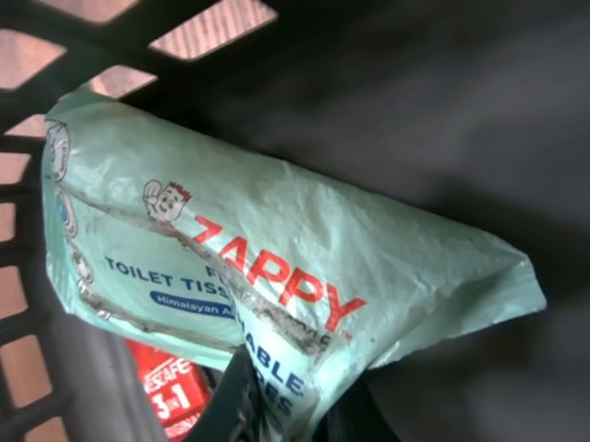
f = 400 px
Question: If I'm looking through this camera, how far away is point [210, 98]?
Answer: 13.8 centimeters

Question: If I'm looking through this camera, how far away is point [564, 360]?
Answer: 10.2 centimeters

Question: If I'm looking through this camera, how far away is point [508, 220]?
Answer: 10.3 centimeters

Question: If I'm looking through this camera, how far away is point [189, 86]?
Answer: 13.2 centimeters

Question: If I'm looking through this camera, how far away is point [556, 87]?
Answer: 9.3 centimeters

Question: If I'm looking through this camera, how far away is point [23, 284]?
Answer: 16.2 centimeters

